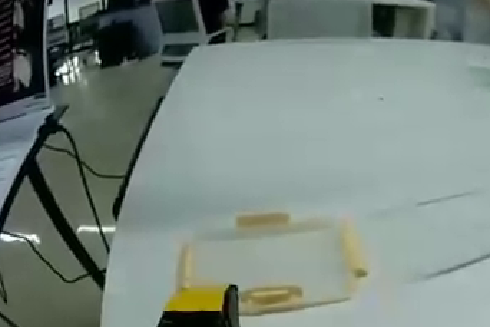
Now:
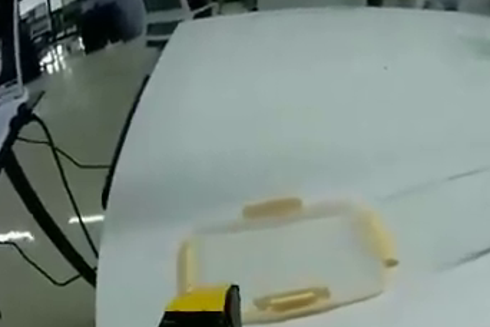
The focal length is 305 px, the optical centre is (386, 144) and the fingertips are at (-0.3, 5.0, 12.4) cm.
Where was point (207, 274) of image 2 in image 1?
[200, 272]
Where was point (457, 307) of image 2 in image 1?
[421, 316]
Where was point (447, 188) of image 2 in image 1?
[427, 210]
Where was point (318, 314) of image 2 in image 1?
[291, 312]
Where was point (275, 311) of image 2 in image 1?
[256, 304]
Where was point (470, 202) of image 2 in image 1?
[446, 223]
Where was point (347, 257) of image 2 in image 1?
[323, 266]
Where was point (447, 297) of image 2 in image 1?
[412, 306]
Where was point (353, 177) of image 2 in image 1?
[337, 197]
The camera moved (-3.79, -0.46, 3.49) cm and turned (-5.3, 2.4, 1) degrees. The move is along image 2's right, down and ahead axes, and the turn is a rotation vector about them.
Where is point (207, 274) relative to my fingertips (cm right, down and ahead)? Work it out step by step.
In image 1: (200, 272)
Lens distortion: too large to triangulate
Depth ≈ 22.4 cm
Right of the camera ≈ -16.2 cm
Down from the camera ≈ 11.8 cm
From the fingertips = (right, down, depth) - fingertips = (-16.2, 11.8, 22.4) - (-0.3, 5.0, 12.4) = (-15.9, 6.8, 10.0) cm
Would the fingertips close on that exact spot? no
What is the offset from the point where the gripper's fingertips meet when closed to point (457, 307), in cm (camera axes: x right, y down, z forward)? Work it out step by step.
In image 1: (421, 316)
Lens distortion: too large to triangulate
Depth ≈ 24.0 cm
Right of the camera ≈ 6.4 cm
Down from the camera ≈ 14.7 cm
From the fingertips = (right, down, depth) - fingertips = (6.4, 14.7, 24.0) - (-0.3, 5.0, 12.4) = (6.7, 9.7, 11.6) cm
Would the fingertips close on that exact spot? no
